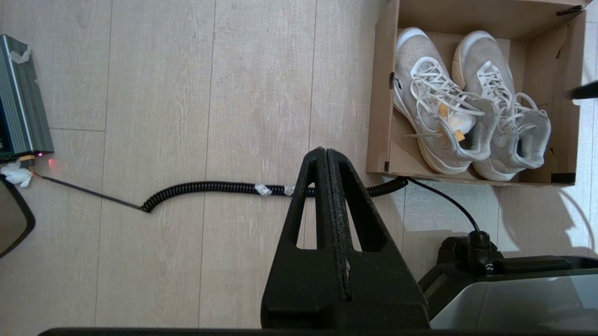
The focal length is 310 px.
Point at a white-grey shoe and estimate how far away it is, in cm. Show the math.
Position in the image: (482, 76)
Edge pixels: (484, 31), (518, 171)
Size in pixels = √((518 − 484)² + (171 − 31)²) = 144 px
True size ≈ 28.0 cm
Depth = focal length × true size / size in pixels = 310 × 28.0 / 144 = 60.3 cm
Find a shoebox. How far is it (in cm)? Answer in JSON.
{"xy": [536, 28], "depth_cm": 60.1}
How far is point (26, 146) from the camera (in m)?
0.565
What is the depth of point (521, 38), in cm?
64.4
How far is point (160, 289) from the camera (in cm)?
62.3
